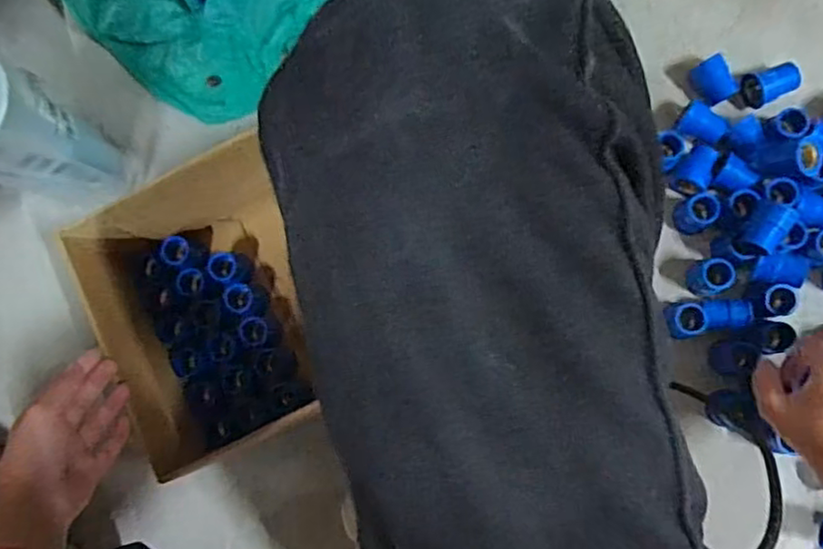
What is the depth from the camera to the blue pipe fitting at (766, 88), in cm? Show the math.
Edges: (739, 95), (802, 77)
Physical size across the view ≈ 5.7 cm
Apparent size = √((802 - 739)² + (95 - 77)²) = 66 px
Focal length ≈ 640 px
Distance from the camera = focal length · physical size / apparent size = 640 · 5.7 / 66 = 55.3 cm
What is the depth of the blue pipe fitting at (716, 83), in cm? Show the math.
Edges: (702, 59), (725, 102)
Physical size across the view ≈ 4.2 cm
Apparent size = √((725 - 702)² + (102 - 59)²) = 49 px
Distance from the camera = focal length · physical size / apparent size = 640 · 4.2 / 49 = 54.9 cm
